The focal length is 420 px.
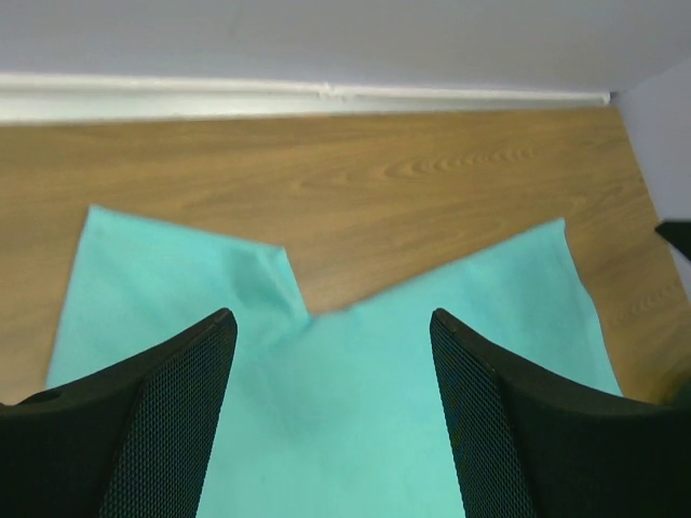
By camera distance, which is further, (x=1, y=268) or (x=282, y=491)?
(x=282, y=491)

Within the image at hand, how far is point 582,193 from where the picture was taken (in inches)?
22.29

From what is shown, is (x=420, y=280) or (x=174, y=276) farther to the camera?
(x=420, y=280)

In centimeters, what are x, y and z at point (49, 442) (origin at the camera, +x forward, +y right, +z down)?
(5.8, -4.1, 2.5)

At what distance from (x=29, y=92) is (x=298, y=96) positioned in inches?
7.87

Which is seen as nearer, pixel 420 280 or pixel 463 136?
pixel 420 280

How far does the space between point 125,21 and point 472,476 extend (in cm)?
31.2

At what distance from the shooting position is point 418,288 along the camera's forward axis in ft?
1.302

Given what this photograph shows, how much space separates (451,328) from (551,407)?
0.058 meters

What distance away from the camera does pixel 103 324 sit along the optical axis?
0.269 m

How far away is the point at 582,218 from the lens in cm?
55.3

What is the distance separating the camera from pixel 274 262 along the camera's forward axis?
33.3 cm

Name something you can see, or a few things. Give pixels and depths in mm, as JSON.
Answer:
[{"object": "white baseboard", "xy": [324, 95], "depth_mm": 396}]

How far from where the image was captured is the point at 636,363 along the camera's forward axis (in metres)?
0.543

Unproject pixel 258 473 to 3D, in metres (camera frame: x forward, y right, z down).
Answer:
(0.295, -0.063, 0.147)

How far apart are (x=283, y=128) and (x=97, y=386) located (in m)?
0.316

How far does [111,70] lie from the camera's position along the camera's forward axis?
30.1cm

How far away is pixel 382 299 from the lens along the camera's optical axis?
375 millimetres
